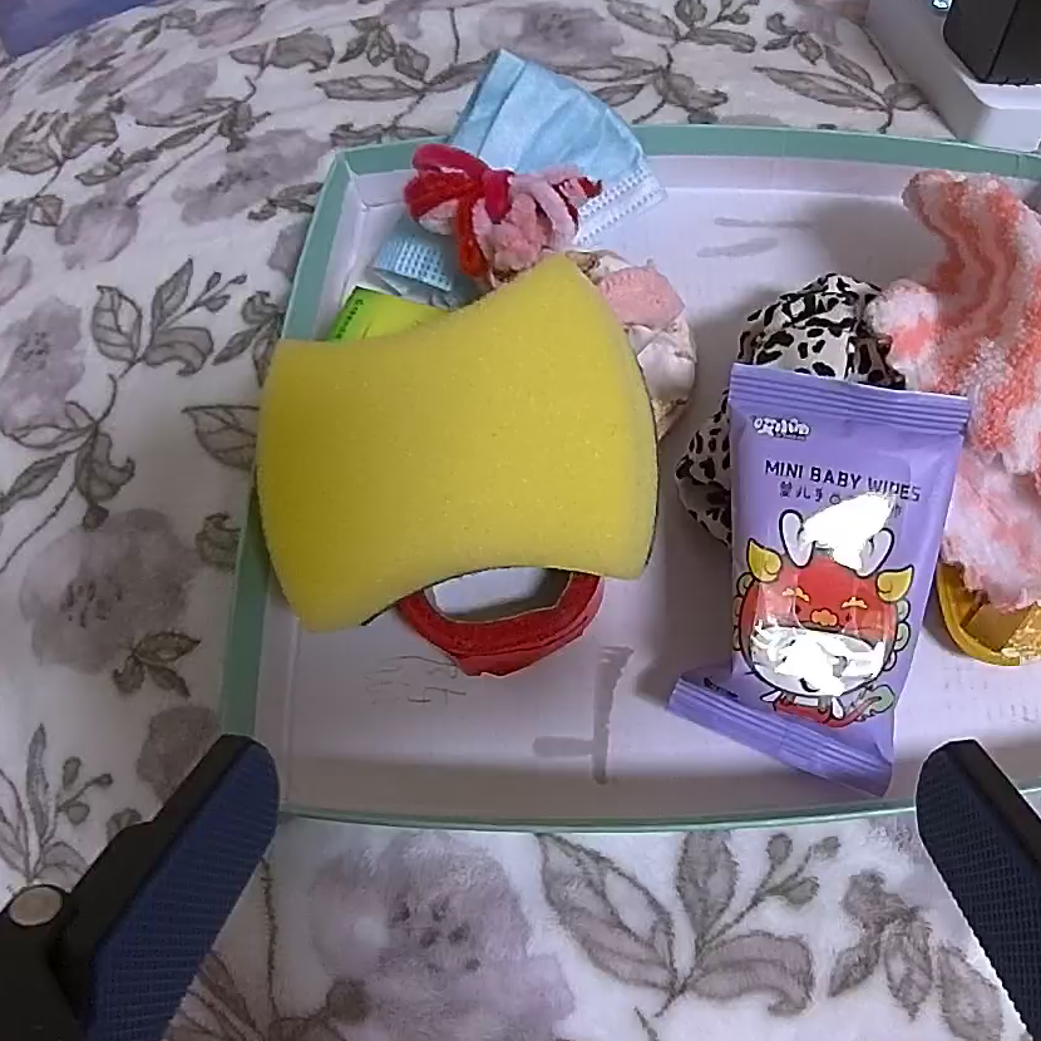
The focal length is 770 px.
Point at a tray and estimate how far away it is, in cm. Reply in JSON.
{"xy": [371, 728], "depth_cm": 20.2}
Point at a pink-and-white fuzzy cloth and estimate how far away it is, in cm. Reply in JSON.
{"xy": [1032, 320], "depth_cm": 16.8}
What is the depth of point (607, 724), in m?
0.20
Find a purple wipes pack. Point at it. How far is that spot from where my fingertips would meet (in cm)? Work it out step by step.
Where the fingertips would meet: at (597, 729), depth ≈ 12.9 cm
Purple wipes pack: at (838, 467), depth ≈ 17.9 cm
Forward = object depth - fingertip depth = 17.9 - 12.9 = 5.0 cm
Right of the fingertips ≈ 5.8 cm
Down from the fingertips ≈ -4.8 cm
Total distance = √(forward² + right² + down²) = √(5.0² + 5.8² + (-4.8)²) = 9.0 cm
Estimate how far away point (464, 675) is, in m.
0.21
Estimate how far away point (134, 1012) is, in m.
0.06
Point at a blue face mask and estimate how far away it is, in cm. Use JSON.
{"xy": [524, 122], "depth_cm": 22.8}
